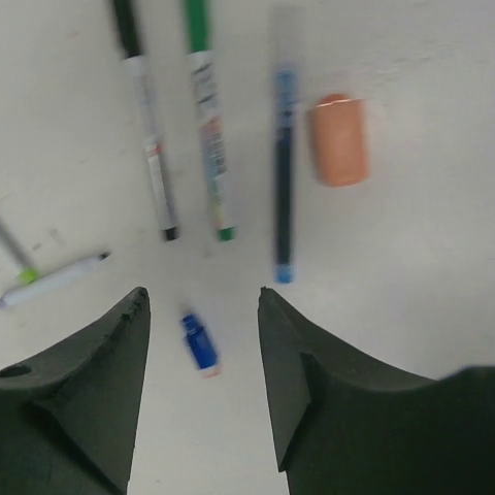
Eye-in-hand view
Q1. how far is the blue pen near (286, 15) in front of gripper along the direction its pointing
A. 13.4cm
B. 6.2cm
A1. A

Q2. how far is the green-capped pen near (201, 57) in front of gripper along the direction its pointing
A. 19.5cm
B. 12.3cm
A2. B

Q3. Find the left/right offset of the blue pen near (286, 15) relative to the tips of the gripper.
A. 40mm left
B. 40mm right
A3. B

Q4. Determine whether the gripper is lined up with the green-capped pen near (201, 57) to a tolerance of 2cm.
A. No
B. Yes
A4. A

